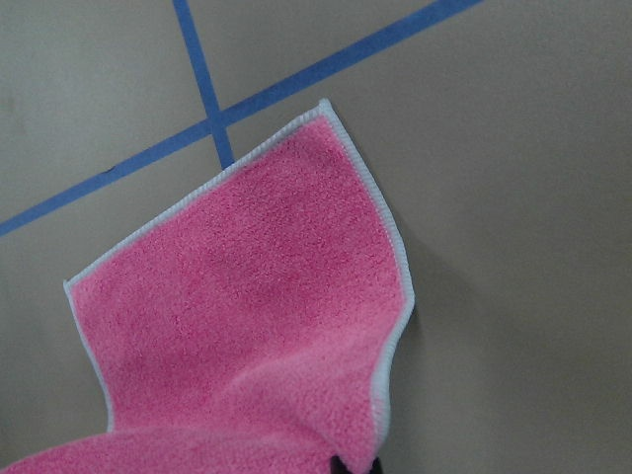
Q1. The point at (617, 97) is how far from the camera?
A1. 19.5 centimeters.

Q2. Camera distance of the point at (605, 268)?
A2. 20.0 centimeters.

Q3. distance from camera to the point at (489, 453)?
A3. 22.1 centimeters.

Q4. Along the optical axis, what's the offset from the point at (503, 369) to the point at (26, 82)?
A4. 12.4 centimeters.

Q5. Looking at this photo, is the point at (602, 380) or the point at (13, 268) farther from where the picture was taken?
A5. The point at (13, 268).

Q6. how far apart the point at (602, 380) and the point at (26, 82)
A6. 41.4 centimeters.

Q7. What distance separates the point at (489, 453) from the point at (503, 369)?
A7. 4.2 centimeters.

